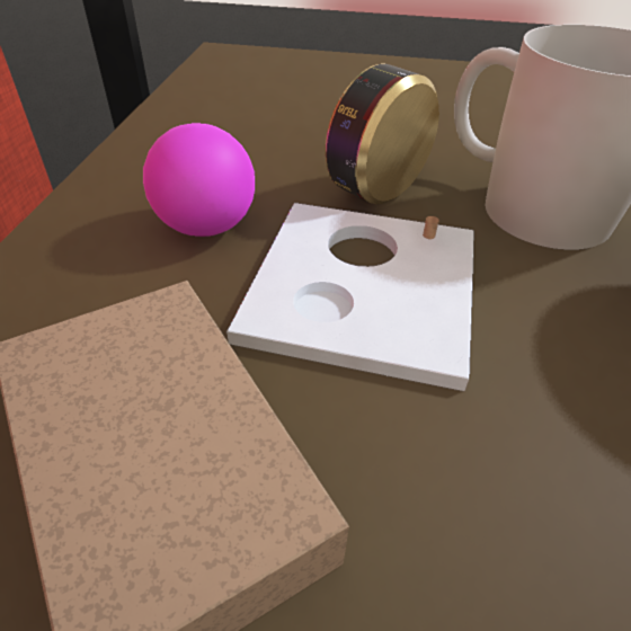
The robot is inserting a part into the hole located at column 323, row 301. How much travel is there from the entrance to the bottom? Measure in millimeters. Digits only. 7
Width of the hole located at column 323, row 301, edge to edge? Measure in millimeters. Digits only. 32
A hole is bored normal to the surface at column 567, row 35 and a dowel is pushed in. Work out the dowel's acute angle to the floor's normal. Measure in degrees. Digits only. 90
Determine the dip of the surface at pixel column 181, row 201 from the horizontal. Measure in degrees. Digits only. 80
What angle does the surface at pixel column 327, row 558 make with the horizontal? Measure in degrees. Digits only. 90
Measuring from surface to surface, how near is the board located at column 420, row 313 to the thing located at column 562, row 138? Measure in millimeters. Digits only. 29
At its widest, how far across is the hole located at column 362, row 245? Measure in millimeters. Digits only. 42
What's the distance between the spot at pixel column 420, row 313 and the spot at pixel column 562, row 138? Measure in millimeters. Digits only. 128
